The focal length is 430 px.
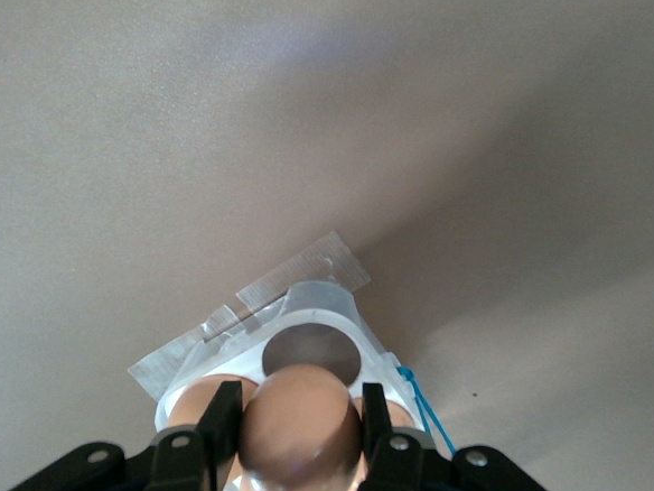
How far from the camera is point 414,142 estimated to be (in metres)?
0.180

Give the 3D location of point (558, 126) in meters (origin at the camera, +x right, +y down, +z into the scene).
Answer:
(0.096, -0.049, 0.177)

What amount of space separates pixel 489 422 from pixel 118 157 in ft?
0.743

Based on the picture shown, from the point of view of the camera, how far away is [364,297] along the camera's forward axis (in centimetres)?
20.6

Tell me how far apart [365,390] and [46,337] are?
16.6 cm

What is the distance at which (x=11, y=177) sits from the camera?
186 mm

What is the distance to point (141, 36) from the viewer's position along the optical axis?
6.55 inches

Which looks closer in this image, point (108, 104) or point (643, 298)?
point (108, 104)

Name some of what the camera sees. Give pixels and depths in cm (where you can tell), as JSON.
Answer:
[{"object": "orange-brown egg", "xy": [301, 420], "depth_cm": 13.7}, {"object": "blue string", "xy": [423, 406]}, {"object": "white four-cell box", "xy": [319, 306], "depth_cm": 18.0}]

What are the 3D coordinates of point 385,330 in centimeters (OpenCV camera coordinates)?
(2.9, 4.2, 21.2)

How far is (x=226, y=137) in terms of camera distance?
0.589 ft

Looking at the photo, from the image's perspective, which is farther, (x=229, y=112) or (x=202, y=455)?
(x=229, y=112)

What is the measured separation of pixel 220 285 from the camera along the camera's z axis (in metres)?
0.204

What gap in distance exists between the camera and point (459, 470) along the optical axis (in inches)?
4.05

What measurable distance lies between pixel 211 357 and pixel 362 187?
0.098 m

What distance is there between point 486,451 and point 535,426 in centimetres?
15.3

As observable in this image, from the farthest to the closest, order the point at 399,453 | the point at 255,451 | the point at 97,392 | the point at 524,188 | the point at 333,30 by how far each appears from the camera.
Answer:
the point at 97,392 → the point at 524,188 → the point at 333,30 → the point at 255,451 → the point at 399,453

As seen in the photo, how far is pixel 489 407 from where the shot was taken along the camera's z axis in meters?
0.228
